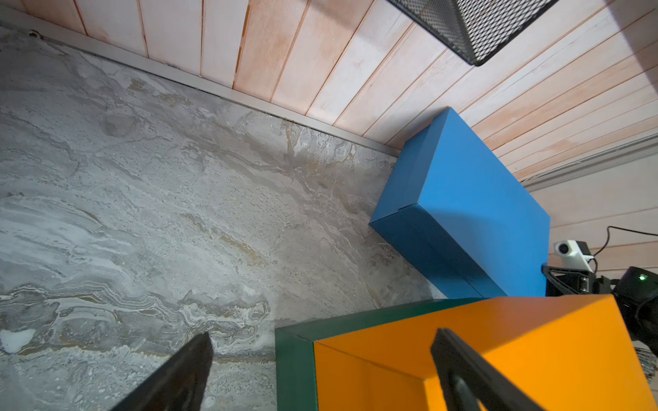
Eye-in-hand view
Input: How far do I need to slide sideways to line up with the blue box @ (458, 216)? Report lengths in centimetres.
Output: right: 21.4 cm
Input: How far in the gripper's pointing direction does the blue box lie beyond the fingertips? Report lengths in centimetres.
Output: roughly 26.2 cm
